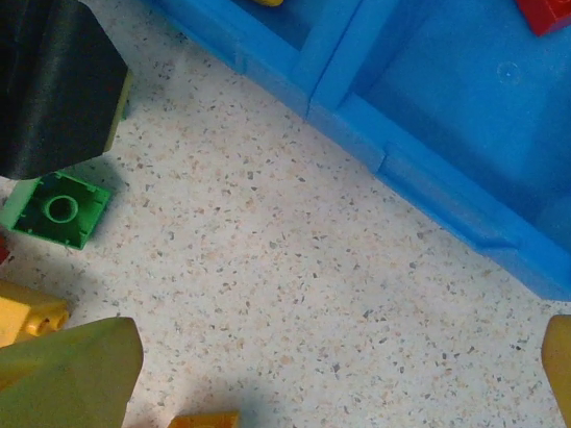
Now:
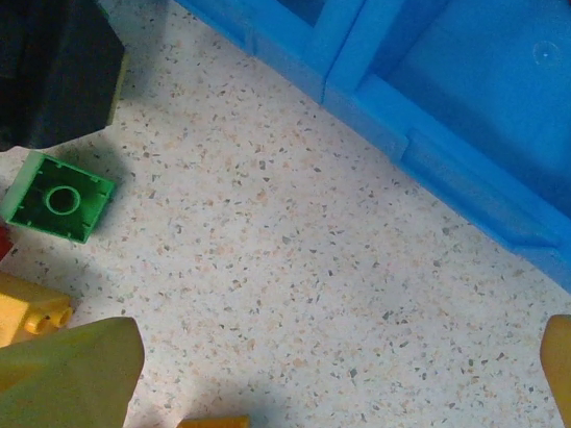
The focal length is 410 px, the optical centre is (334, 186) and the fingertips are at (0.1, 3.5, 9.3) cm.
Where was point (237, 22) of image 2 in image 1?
[228, 44]
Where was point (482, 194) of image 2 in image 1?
[452, 201]
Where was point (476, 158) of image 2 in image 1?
[446, 169]
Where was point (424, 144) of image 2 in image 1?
[400, 156]
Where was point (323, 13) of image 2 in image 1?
[309, 38]
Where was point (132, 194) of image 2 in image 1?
[127, 203]
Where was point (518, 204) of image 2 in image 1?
[484, 211]
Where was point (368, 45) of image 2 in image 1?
[349, 68]
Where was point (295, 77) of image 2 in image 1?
[281, 95]
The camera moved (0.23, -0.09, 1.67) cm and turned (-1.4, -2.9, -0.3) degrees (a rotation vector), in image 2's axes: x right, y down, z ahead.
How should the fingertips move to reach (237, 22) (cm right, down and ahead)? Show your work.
Match in image 1: (228, 44)
Lens distortion: small
Corrected for the turn = (228, 44) rotated by (1.4, 2.9, 0.3) degrees = (250, 34)
Disparity in x = 250 - 237 = 13 px
Pixels from centre = 250 - 334 = -84 px
Depth = (focal length * move right - pixels from centre * move ahead) / disparity = (410 * 0.23 - (-84) * 1.67) / 13 = (94.3 - (-140.28)) / 13 = 234.58 / 13 = 18.0 cm
Right of the camera = (x - centre x) * depth / focal length = (237 - 334) * 18.0 / 410 = -4.3 cm
Down from the camera = (y - centre y) * depth / focal length = (22 - 186) * 18.0 / 410 = -7.2 cm
From the fingertips = (right, down, depth) - fingertips = (-4.3, -7.2, 18.0) - (0.1, 3.5, 9.3) = (-4.4, -10.7, 8.7) cm
Would the fingertips close on that exact spot? no
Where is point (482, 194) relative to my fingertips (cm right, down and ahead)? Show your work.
Match in image 1: (452, 201)
Lens distortion: small
Corrected for the turn = (452, 201) rotated by (1.4, 2.9, 0.3) degrees = (475, 192)
Disparity in x = 475 - 482 = -7 px, too small to triangulate
Estimated depth ~ 16.2 cm
Right of the camera = (x - centre x) * depth / focal length = (482 - 334) * 16.2 / 410 = 5.8 cm
Down from the camera = (y - centre y) * depth / focal length = (194 - 186) * 16.2 / 410 = 0.3 cm
From the fingertips = (right, down, depth) - fingertips = (5.8, 0.3, 16.2) - (0.1, 3.5, 9.3) = (5.7, -3.2, 6.9) cm
Would the fingertips close on that exact spot? no
